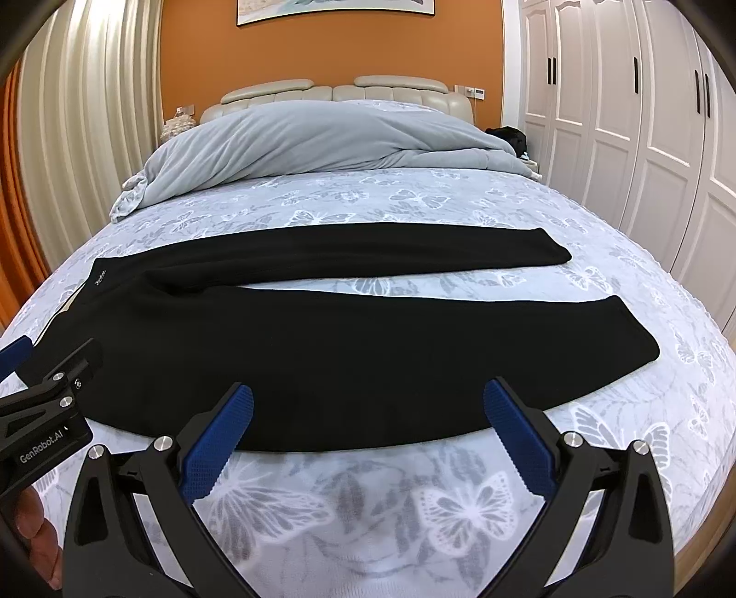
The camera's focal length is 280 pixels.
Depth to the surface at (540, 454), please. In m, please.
The camera is 0.063 meters from the surface at (540, 454).
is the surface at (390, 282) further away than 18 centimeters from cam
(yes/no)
Yes.
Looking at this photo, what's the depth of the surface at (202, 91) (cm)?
151.4 centimeters or so.
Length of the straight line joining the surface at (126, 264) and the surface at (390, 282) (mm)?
~495 millimeters
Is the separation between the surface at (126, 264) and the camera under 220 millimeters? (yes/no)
No.
